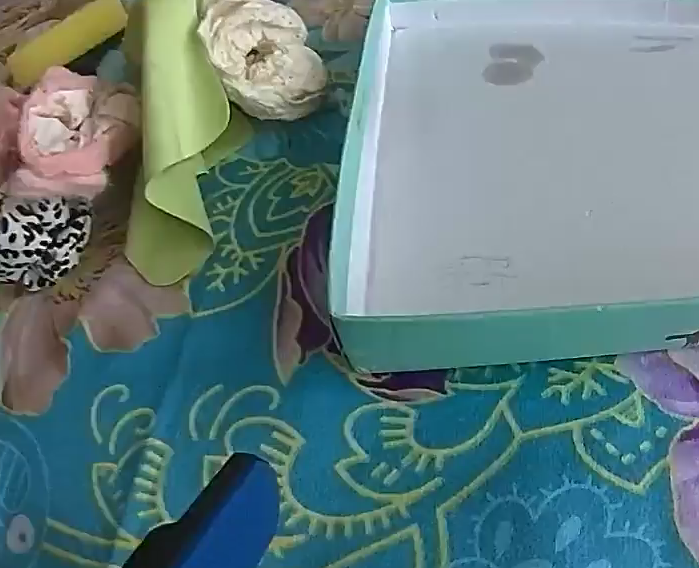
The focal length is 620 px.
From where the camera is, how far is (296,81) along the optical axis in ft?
0.91

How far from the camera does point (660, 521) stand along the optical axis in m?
0.14

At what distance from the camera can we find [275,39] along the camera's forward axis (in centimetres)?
29.0

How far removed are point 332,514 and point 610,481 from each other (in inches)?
3.13

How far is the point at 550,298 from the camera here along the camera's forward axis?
0.20 metres

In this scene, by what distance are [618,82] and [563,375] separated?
0.17m

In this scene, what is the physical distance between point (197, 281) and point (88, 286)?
0.183ft

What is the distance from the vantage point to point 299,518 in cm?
17.0

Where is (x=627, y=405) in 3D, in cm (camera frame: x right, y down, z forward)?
(8.3, 3.8, 17.0)

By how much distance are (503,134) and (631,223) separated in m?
0.07

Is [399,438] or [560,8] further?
[560,8]

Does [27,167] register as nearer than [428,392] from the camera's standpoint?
No

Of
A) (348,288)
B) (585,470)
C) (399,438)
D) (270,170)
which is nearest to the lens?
(585,470)

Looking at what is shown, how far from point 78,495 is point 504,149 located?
21.6 centimetres

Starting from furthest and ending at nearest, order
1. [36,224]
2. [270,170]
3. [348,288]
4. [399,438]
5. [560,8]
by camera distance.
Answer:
[560,8] → [270,170] → [36,224] → [348,288] → [399,438]

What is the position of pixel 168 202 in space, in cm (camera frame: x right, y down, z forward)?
(-7.2, -3.1, 23.3)

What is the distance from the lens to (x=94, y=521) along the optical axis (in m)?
0.18

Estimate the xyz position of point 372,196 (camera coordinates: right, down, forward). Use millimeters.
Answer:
(9, -35, 250)

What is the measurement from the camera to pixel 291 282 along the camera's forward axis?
23.3cm

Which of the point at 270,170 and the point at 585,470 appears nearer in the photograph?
the point at 585,470

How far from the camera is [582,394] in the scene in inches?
6.96

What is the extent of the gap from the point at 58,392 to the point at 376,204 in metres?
0.15

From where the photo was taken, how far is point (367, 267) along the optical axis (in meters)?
0.23
